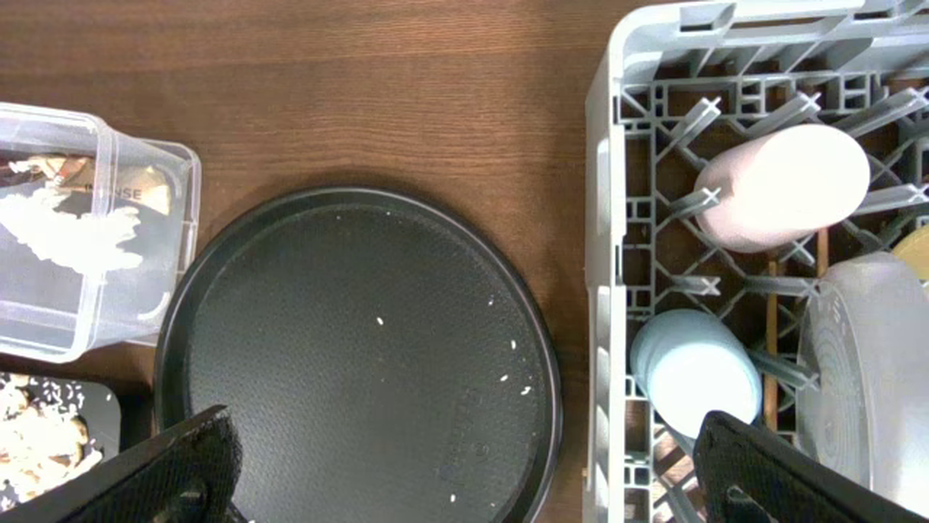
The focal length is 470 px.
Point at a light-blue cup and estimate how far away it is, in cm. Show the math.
Pixel: (694, 372)
Edge pixels: (652, 404), (740, 343)
Size in the image = √((740 − 652)² + (404 − 343)²) = 107 px
True size ≈ 6.3 cm
Depth = focal length × true size / size in the image = 470 × 6.3 / 107 = 27.7 cm
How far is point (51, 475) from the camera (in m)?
0.46
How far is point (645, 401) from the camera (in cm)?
36.0
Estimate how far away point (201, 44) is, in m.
0.45
